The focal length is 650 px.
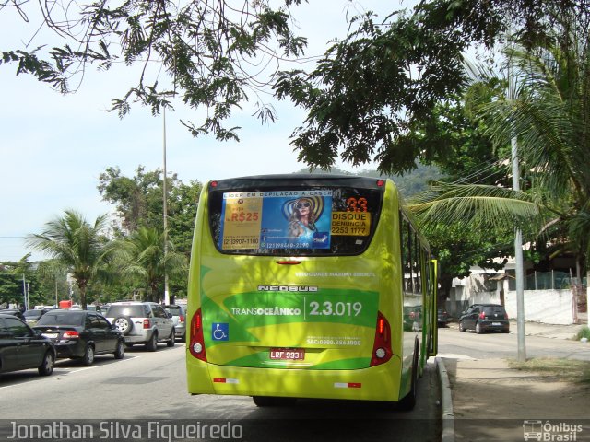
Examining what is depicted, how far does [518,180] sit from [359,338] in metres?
10.5

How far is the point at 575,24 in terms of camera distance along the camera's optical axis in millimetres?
9734

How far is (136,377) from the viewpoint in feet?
49.1

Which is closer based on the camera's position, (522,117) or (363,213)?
(363,213)

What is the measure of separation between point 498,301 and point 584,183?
34.7 meters

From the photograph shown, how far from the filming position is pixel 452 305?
52.8 m

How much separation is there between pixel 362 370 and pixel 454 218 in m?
6.64

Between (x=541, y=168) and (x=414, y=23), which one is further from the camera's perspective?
(x=541, y=168)

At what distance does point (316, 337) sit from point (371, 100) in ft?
10.3

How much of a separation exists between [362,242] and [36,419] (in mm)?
5406

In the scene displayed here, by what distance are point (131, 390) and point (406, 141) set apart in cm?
734

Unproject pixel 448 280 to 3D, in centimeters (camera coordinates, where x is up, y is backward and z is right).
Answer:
(-397, -4350, 1025)

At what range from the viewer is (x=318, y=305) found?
24.4ft

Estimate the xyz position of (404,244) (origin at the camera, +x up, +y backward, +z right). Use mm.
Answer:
(-314, -8711, 1461)

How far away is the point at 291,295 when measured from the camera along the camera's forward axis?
7512 millimetres

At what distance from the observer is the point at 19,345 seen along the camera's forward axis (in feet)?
46.2

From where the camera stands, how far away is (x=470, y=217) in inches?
530

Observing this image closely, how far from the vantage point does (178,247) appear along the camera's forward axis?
161 feet

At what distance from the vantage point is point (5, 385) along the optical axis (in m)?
13.5

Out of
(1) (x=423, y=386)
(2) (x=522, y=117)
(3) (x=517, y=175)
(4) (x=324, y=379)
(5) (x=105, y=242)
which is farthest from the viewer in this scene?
(5) (x=105, y=242)

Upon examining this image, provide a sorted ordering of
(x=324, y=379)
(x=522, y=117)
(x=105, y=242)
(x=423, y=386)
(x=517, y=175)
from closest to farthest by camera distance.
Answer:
1. (x=324, y=379)
2. (x=522, y=117)
3. (x=423, y=386)
4. (x=517, y=175)
5. (x=105, y=242)

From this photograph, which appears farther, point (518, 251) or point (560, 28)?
point (518, 251)

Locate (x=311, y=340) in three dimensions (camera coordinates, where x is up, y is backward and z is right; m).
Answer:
(-1.35, -7.38, 0.18)
